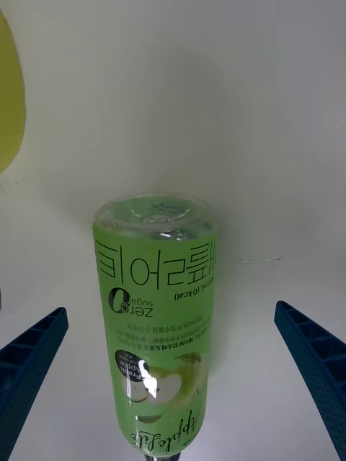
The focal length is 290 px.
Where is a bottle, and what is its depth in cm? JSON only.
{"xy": [155, 324], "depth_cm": 13.4}
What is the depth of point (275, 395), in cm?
19.4
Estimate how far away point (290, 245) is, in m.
0.150
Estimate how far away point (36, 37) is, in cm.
16.7
